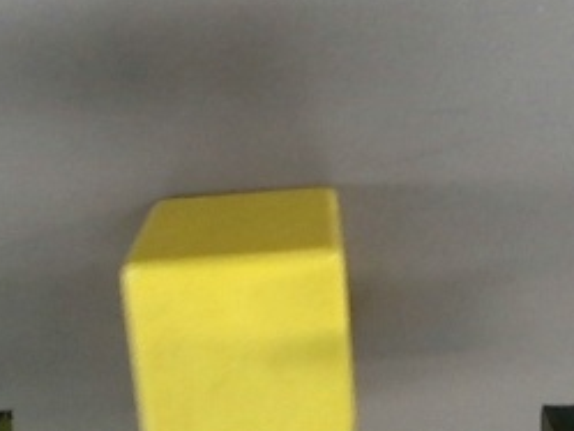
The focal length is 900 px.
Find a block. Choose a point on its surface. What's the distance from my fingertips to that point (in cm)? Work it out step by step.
Where the fingertips would meet: pixel (278, 425), depth ≈ 16.4 cm
Block: pixel (243, 326), depth ≈ 20.1 cm
Ahead = object depth - fingertip depth = 20.1 - 16.4 = 3.7 cm
Right of the fingertips ≈ -1.0 cm
Down from the fingertips ≈ -0.9 cm
Total distance = √(ahead² + right² + down²) = √(3.7² + (-1.0)² + (-0.9)²) = 3.9 cm
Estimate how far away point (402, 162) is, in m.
0.24
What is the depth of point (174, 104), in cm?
23.6
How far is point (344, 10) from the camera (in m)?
0.23
